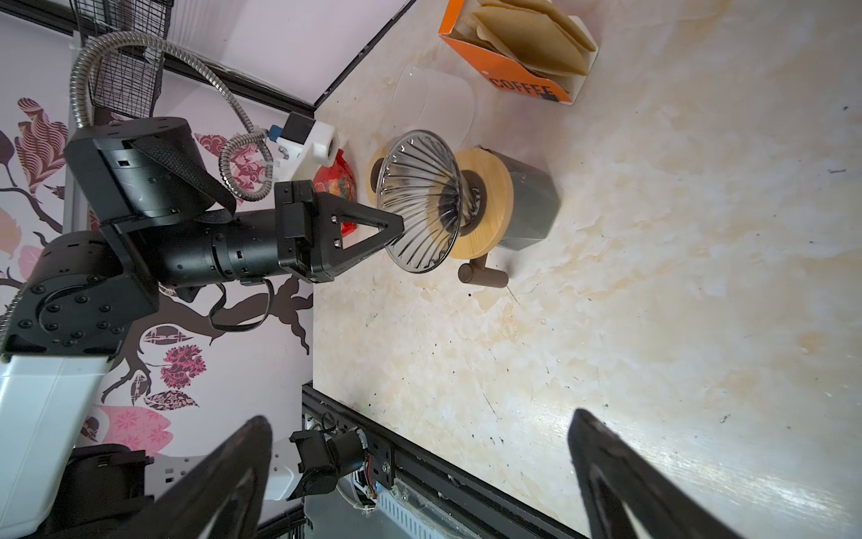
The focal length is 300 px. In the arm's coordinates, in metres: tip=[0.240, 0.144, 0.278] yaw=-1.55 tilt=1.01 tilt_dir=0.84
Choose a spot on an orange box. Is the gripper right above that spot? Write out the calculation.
Orange box: at (504, 72)
Where the gripper would land: (641, 347)
Offset right in the image ≈ -0.086 m
Offset up in the image ≈ 0.272 m
Image right, in the arm's axes = (cos(yaw), sin(yaw)) = (cos(-1.55), sin(-1.55)) = (0.021, -1.000)
Image up, in the arm's axes = (-sin(yaw), cos(yaw)) = (1.000, 0.021)
Move = offset right × image right + offset up × image up = -0.086 × (0.021, -1.000) + 0.272 × (1.000, 0.021) = (0.270, 0.092) m
Goal = tip + move = (0.240, 0.144) + (0.270, 0.092) = (0.510, 0.236) m
Distance to move = √(0.270² + 0.092²) = 0.285 m
Lined up (within 0.02 m)? 0.285 ≥ 0.02, so no
